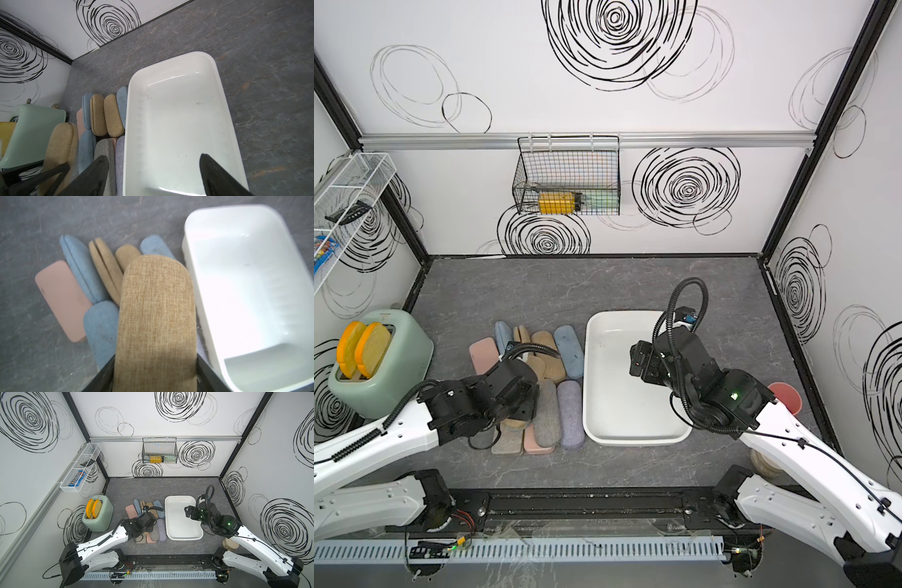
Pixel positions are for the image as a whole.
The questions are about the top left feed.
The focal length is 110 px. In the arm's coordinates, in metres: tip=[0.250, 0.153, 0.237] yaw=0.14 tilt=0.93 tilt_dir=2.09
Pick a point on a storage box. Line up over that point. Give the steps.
Storage box: pixel (219, 81)
Where the gripper would land: (193, 150)
Offset right in the picture ~ 0.079 m
Offset up in the picture ~ 0.131 m
Picture right, in the arm's axes = (cos(yaw), sin(yaw)) = (cos(0.14), sin(0.14)) = (0.990, 0.140)
Picture up, in the arm's axes = (-sin(yaw), cos(yaw)) = (-0.140, 0.990)
Move = offset right * picture right + offset up * picture up = 0.079 * (0.990, 0.140) + 0.131 * (-0.140, 0.990) = (0.060, 0.141) m
New position = tip + move = (0.250, 0.153) + (0.060, 0.141) = (0.310, 0.294) m
Length of the move = sqrt(0.060**2 + 0.141**2) = 0.153 m
Lined up to begin with (within 0.02 m)? 0.153 >= 0.02, so no
